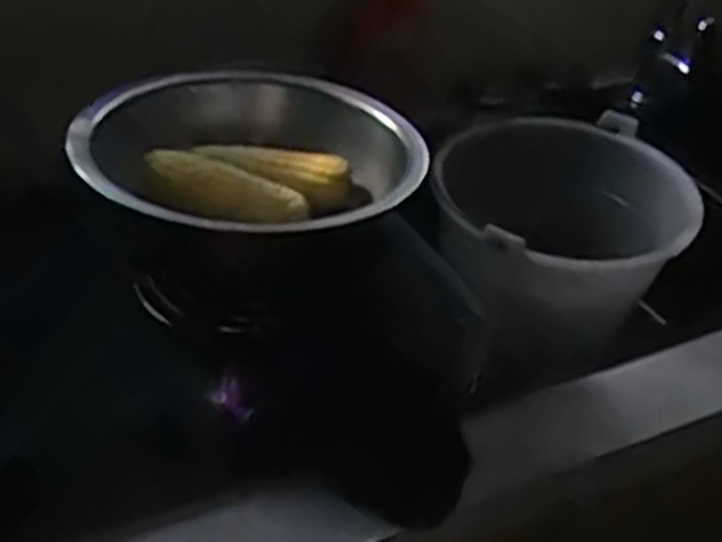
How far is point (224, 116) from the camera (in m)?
0.768
